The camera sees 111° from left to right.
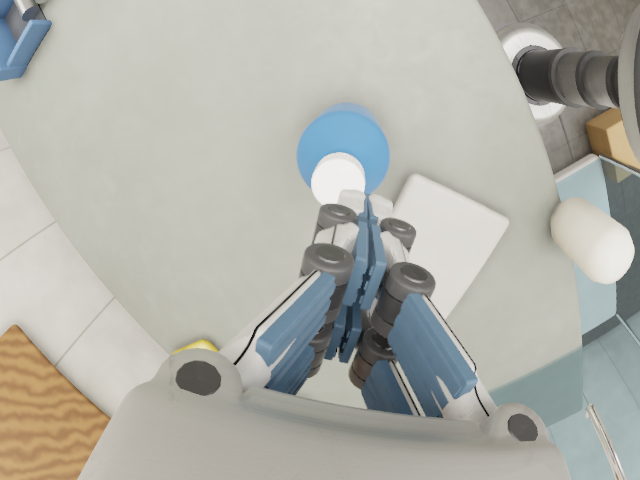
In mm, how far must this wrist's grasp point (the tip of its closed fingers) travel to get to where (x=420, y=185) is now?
374

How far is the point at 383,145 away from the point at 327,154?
6.6cm

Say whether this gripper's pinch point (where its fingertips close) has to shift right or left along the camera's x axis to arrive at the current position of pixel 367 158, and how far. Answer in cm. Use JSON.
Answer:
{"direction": "right", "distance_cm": 2.8}

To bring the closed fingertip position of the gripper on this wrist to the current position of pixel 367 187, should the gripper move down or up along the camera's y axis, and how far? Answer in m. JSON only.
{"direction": "up", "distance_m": 0.058}

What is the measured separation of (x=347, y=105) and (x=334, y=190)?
18.8cm

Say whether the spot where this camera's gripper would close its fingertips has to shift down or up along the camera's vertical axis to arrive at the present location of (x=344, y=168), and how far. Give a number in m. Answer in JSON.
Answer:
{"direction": "up", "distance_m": 0.060}

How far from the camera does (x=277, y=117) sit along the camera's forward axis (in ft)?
1.578

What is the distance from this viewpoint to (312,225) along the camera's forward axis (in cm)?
55.9

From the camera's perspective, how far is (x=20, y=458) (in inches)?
14.69

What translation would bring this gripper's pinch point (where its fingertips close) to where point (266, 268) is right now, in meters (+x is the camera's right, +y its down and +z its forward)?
(-0.115, 0.047, 0.461)

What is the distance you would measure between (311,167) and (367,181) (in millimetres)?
55

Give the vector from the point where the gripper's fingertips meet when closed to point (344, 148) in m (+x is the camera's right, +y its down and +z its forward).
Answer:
(0.006, -0.087, 0.136)

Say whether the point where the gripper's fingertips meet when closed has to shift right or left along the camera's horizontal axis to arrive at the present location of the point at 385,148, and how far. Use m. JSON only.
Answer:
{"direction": "right", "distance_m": 0.050}

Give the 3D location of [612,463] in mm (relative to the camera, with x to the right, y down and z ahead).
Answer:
(528, 403, 325)

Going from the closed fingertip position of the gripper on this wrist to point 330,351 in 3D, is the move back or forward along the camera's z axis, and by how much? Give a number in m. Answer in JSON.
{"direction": "back", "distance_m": 0.031}

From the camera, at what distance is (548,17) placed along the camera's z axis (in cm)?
96.7

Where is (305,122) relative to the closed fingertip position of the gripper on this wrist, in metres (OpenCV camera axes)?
(-0.037, -0.185, 0.333)

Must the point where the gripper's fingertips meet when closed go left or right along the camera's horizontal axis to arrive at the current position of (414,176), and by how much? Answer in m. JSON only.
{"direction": "right", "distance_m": 0.128}

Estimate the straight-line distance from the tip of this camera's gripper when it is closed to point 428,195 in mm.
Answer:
382

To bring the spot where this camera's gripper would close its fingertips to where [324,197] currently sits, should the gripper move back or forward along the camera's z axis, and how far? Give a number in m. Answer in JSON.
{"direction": "forward", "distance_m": 0.110}
